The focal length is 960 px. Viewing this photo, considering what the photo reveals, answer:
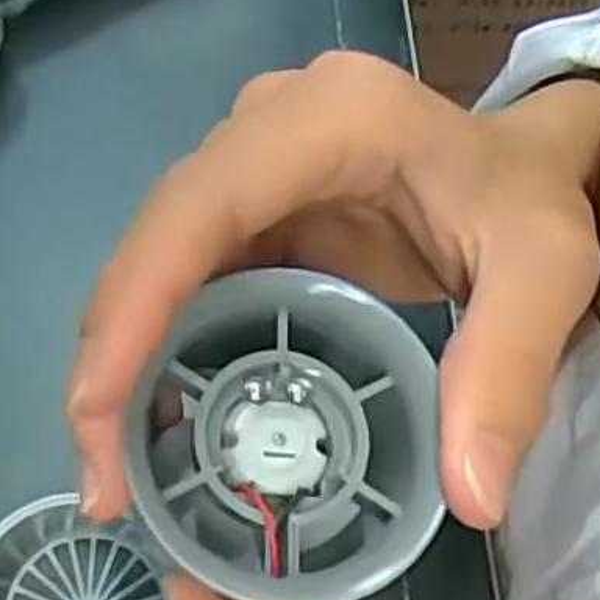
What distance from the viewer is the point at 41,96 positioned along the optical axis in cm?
36.7

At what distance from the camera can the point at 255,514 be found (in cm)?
16.2

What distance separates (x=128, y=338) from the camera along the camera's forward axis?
0.143 meters

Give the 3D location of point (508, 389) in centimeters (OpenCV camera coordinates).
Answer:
(3.4, 1.5, 16.4)

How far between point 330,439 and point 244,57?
24.6 centimetres

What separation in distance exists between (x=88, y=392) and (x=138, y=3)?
11.10 inches

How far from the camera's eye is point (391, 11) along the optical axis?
1.278ft

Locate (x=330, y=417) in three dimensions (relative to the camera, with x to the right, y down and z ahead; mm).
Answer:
(5, 21, 175)

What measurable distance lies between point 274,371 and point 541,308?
0.155ft

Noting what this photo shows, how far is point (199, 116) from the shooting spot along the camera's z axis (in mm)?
381

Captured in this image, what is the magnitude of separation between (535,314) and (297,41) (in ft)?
0.824

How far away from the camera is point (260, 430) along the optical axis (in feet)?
0.557

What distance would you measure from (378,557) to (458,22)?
601mm

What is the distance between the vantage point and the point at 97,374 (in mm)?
141

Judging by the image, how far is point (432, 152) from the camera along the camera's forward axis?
174 millimetres

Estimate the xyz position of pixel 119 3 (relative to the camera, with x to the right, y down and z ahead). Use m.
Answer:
(-0.074, -0.122, 0.382)

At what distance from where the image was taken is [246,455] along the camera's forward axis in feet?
0.553
